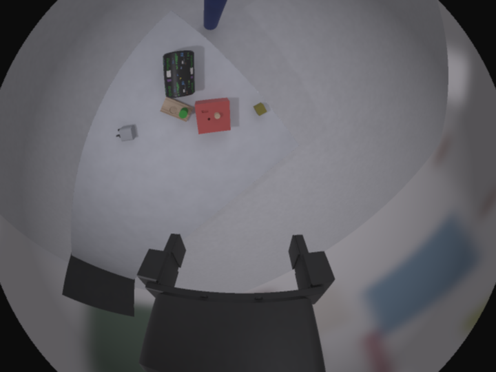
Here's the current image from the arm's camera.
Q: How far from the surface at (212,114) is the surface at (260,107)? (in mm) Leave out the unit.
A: 136
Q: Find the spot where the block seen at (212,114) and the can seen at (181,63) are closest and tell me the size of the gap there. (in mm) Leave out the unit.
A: 27
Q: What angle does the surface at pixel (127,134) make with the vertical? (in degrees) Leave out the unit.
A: 89
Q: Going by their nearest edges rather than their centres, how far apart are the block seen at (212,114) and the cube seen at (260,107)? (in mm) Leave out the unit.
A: 74
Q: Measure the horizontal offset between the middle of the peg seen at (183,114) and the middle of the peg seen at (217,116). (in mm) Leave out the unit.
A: 87
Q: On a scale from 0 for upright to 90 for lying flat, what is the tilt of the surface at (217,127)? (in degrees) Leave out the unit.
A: 90
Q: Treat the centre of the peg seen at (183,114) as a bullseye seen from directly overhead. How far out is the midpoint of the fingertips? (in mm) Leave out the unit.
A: 74
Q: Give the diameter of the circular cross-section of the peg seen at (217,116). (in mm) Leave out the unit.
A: 14
